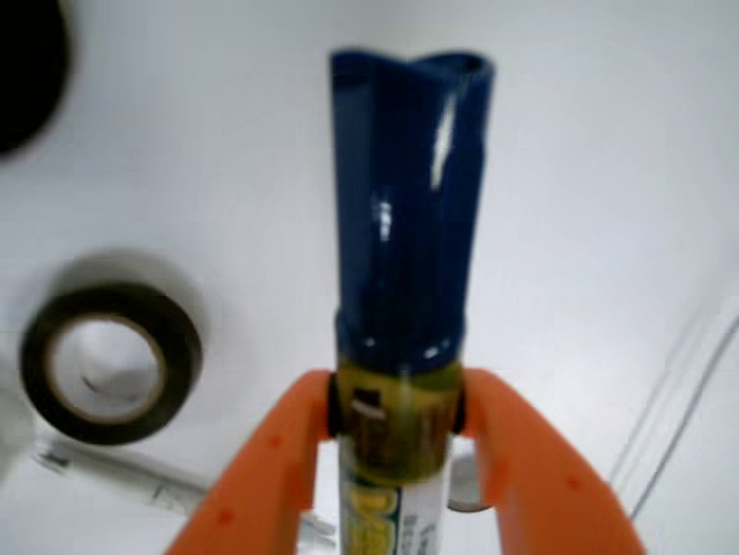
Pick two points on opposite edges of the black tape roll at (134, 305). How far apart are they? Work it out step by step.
True size ≈ 6.6 cm
Opposite edges: (111, 283), (111, 444)
Size in the image = 444 - 283 = 161 px
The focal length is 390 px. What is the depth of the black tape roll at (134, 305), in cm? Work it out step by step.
Depth = focal length · true size / size in the image = 390 · 6.6 / 161 = 16.0 cm
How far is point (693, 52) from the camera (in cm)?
17.7
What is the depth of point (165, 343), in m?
0.156
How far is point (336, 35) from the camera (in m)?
0.154
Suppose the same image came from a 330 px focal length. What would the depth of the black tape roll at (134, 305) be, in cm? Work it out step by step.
Depth = focal length · true size / size in the image = 330 · 6.6 / 161 = 13.5 cm
